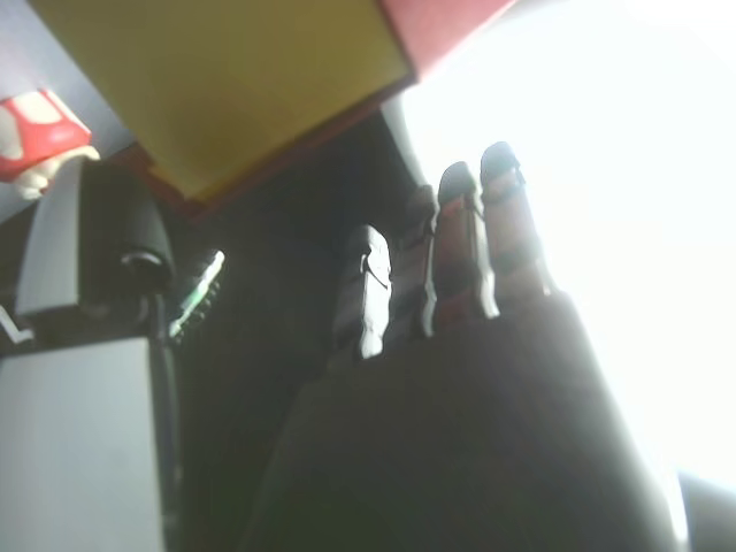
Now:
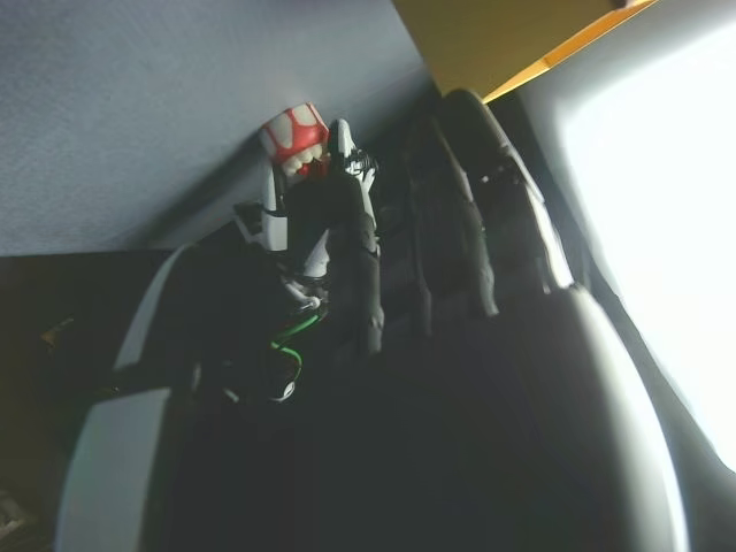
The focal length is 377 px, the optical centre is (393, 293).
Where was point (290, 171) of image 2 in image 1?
[29, 192]
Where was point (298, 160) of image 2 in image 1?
[38, 176]
